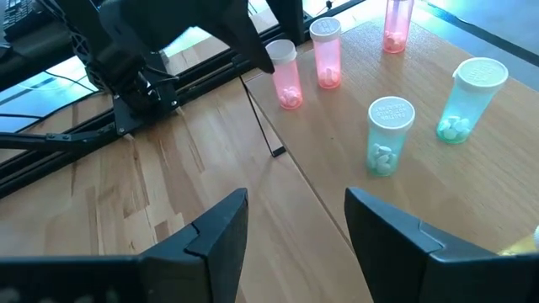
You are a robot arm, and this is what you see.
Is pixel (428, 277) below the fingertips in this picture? Yes.
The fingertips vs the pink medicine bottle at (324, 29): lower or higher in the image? Lower.
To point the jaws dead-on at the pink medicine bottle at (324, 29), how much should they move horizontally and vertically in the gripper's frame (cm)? 3.1 cm right; 7.2 cm up.
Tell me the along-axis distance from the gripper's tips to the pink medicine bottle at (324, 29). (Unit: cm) Around 15.3 cm.
